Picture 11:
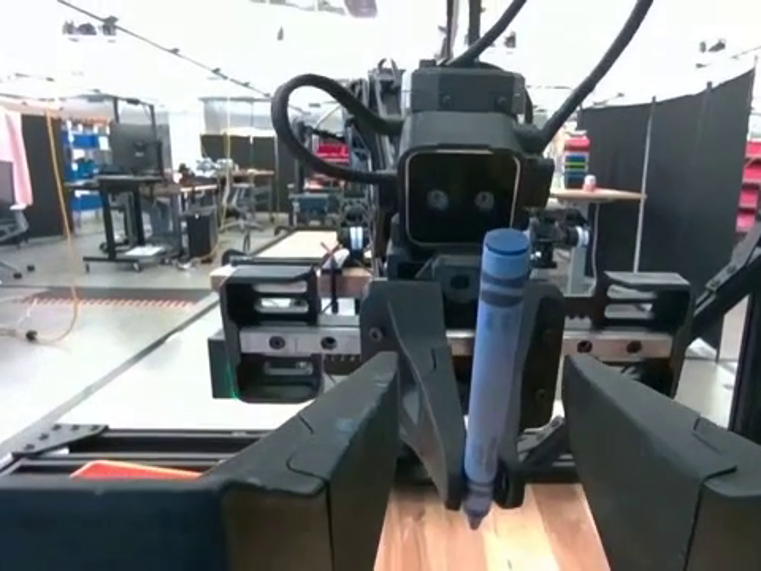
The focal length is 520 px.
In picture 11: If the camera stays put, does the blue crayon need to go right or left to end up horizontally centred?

Left

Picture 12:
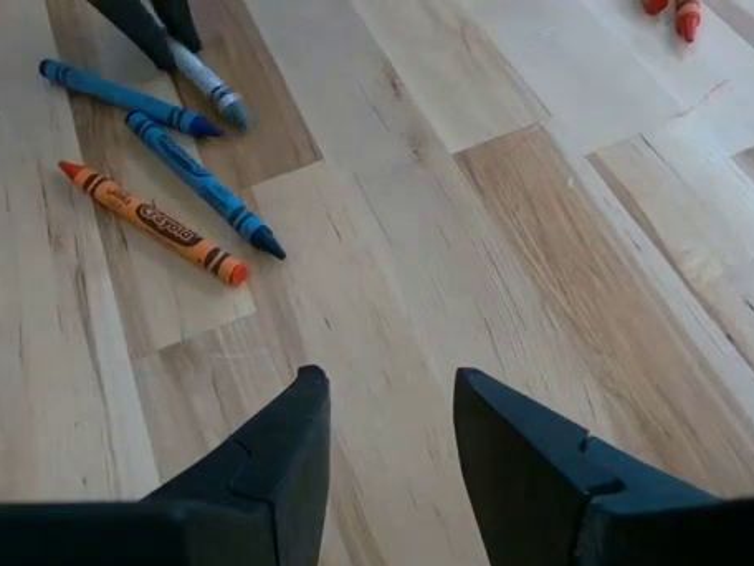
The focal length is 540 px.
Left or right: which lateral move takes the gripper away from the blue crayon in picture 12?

Right

